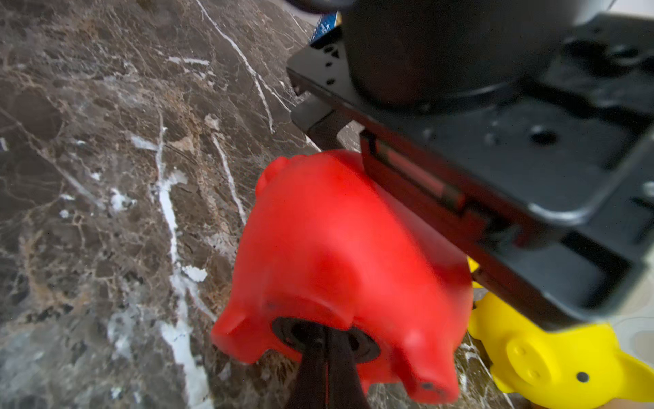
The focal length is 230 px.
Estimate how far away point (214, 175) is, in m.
0.164
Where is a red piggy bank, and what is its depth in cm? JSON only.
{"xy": [343, 263], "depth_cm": 7.1}
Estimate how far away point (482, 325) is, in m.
0.231
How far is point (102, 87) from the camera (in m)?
0.149
